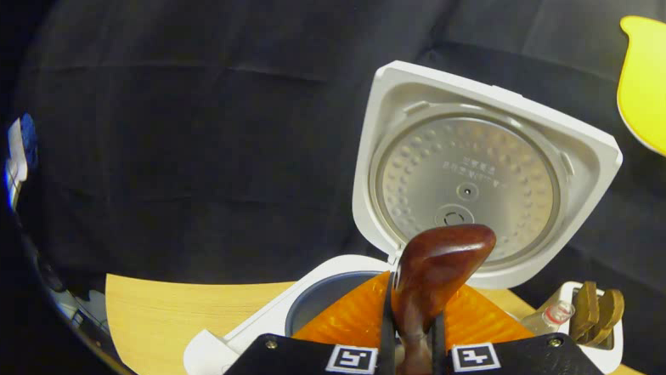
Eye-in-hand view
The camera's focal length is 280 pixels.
So how far away from us is the point at (180, 116) in this picture? Give it in centimeters. Reply in plain English. Answer: By my estimate, the point at (180, 116) is 70.7 centimetres from the camera.
How far back from the lens is the point at (410, 34)? Give it in centimeters. Reply in plain English. Answer: From where the picture was taken, the point at (410, 34) is about 72.1 centimetres away.
Looking at this photo, what's the depth of the point at (504, 75)? Give it in centimeters. Reply in plain English. Answer: The camera is separated from the point at (504, 75) by 50.2 centimetres.
the point at (493, 22) further than 110 centimetres from cam
Yes or no? Answer: no
The point at (420, 4) closer than the point at (306, 167)? Yes or no? Answer: yes
